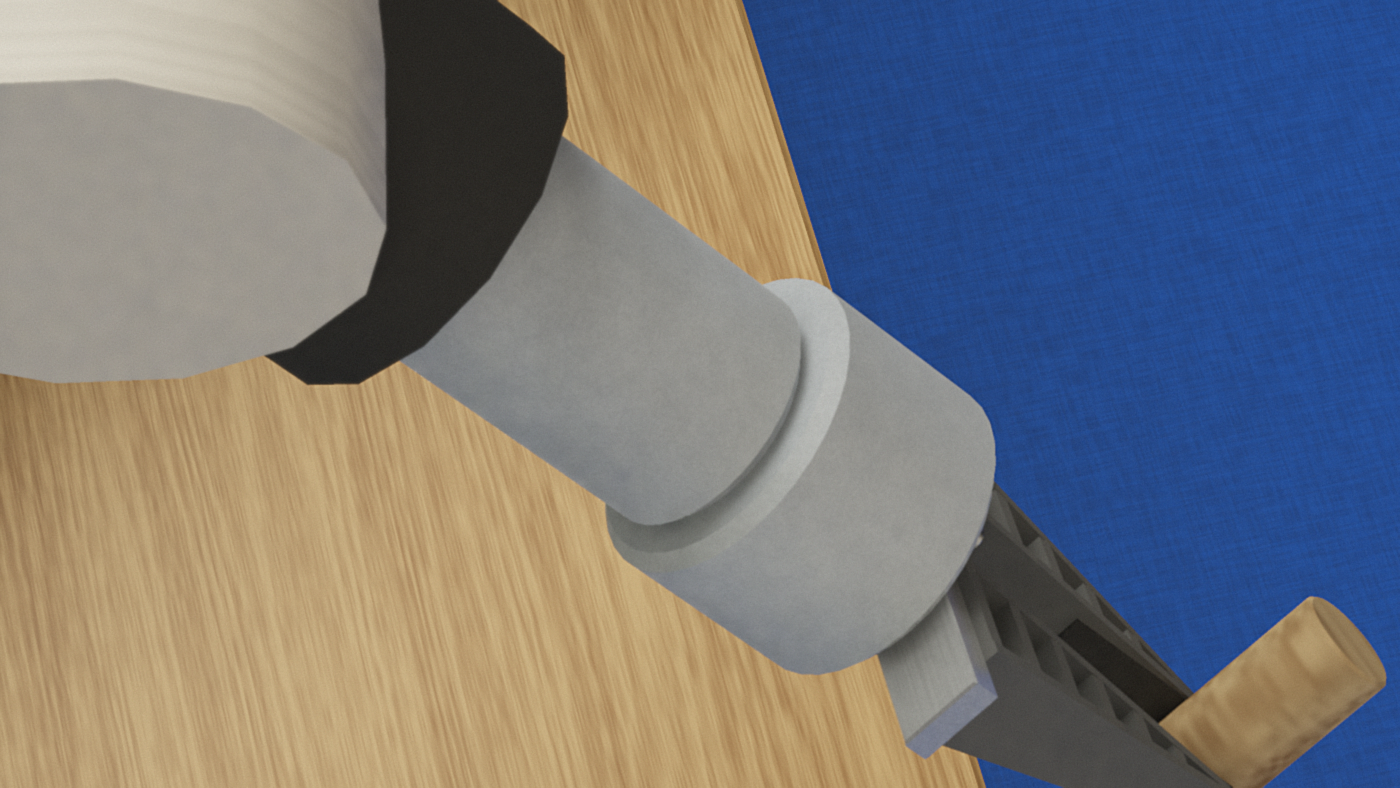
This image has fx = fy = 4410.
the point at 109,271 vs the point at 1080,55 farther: the point at 1080,55
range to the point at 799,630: 75.2 cm
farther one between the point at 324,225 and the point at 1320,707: the point at 1320,707
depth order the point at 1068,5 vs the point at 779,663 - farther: the point at 1068,5
